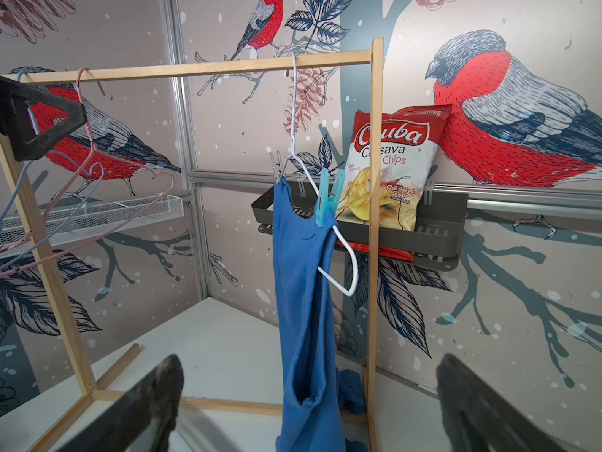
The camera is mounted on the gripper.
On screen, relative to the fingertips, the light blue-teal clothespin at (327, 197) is higher.
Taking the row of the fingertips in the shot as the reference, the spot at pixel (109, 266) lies above it.
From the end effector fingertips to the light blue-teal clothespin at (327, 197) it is 173 mm.
